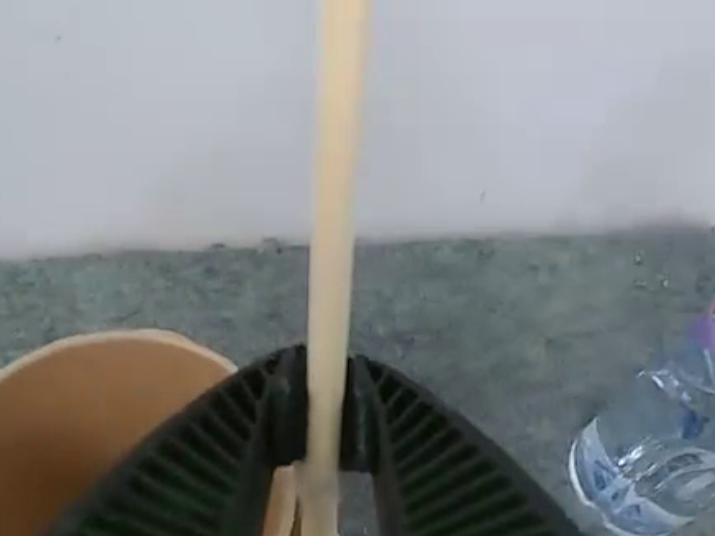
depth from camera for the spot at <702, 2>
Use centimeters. 34.9 centimeters
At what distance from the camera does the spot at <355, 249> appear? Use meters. 0.434 meters
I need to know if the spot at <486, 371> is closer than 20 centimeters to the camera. No
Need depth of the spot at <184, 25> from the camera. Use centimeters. 30.4 centimeters
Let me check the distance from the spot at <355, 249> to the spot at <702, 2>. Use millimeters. 223 millimeters
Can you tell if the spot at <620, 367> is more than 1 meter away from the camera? No
